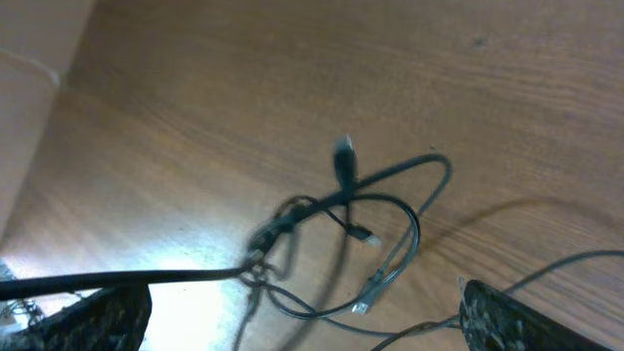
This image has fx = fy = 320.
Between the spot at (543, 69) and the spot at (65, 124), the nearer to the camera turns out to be the spot at (543, 69).
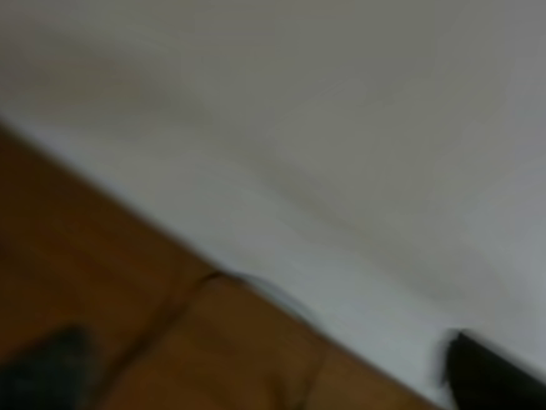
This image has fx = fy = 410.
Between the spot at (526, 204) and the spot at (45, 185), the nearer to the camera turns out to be the spot at (526, 204).
